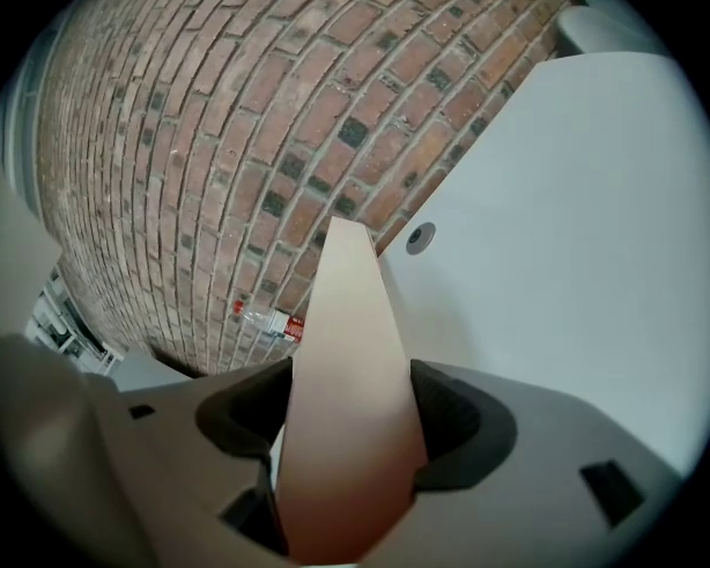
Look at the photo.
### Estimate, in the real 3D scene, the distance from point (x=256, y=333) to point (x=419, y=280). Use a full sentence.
The distance separating point (x=256, y=333) and point (x=419, y=280) is roughly 52.8 centimetres.

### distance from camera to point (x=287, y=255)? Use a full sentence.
Along the camera's viewing axis, point (x=287, y=255) is 35.9 centimetres out.

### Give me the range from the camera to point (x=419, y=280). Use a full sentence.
From the viewpoint of this photo, point (x=419, y=280) is 23.3 centimetres away.

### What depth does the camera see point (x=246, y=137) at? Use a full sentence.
The range from the camera to point (x=246, y=137) is 21.2 centimetres.

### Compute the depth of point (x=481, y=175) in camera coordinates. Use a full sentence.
Looking through the camera, point (x=481, y=175) is about 19.4 centimetres away.

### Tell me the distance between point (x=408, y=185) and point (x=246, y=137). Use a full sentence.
The distance of point (x=408, y=185) from point (x=246, y=137) is about 30.1 centimetres.

